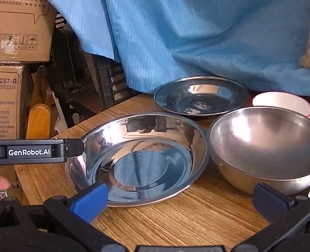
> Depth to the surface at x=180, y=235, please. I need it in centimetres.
17.8 cm.
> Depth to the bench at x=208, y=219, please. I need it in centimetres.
18.8 cm.
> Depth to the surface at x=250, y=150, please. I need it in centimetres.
22.4 cm.
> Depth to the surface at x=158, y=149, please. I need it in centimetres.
28.1 cm.
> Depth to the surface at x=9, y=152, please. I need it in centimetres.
15.3 cm.
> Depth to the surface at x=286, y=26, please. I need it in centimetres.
33.3 cm.
